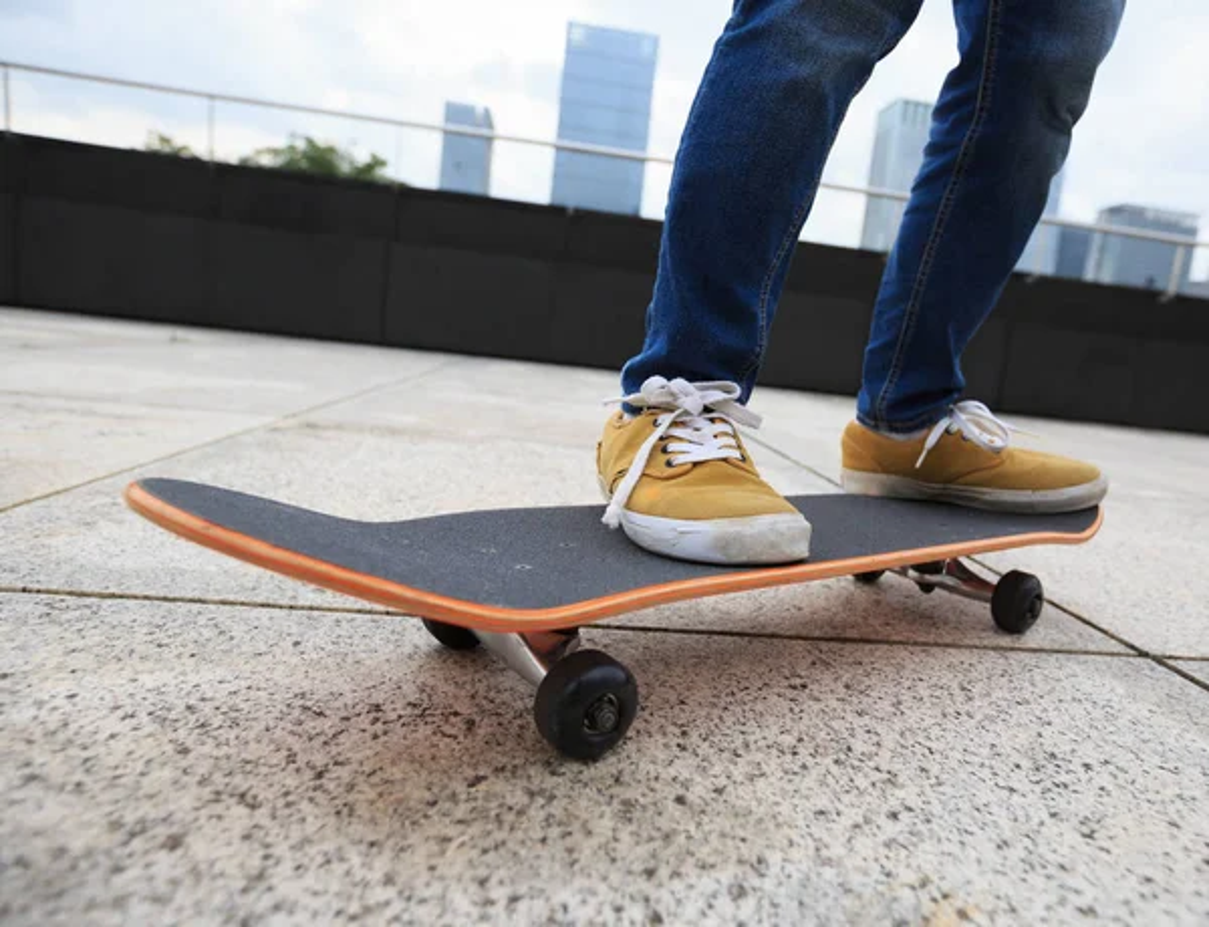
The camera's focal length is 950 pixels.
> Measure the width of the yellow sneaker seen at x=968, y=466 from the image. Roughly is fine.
4 inches
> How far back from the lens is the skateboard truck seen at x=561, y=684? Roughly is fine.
22 inches
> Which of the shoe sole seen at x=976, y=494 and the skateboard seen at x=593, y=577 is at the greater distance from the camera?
the shoe sole
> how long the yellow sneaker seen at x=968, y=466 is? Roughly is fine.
11 inches
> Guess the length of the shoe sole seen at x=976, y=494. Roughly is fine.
11 inches
